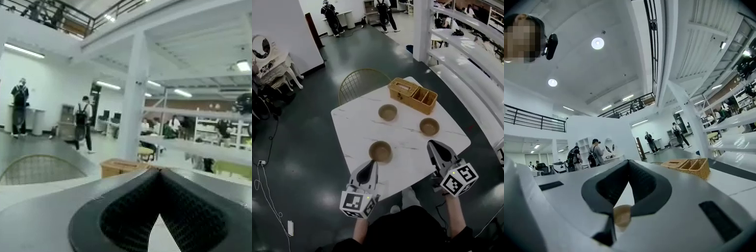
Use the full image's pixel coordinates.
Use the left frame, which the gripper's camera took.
camera-to-wicker basket @ (124,168) distance: 2.0 ft
nearer of point (88,37) and point (82,140): point (88,37)
point (228,60) distance from viewpoint: 9.7 ft
point (28,139) depth value: 13.2 ft
which nearer point (43,142) or point (217,12): point (217,12)
point (78,140) z distance from camera: 14.8 ft
